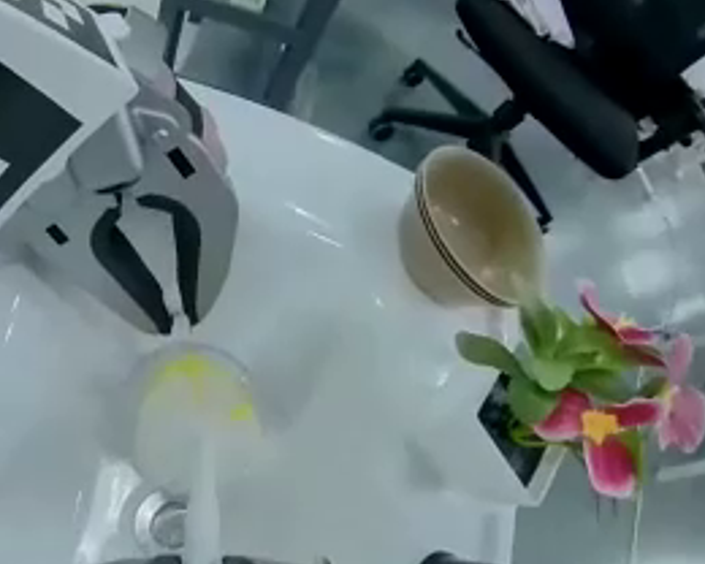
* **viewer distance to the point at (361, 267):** 29 cm
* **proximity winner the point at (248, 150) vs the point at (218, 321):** the point at (218, 321)
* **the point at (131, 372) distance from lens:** 18 cm
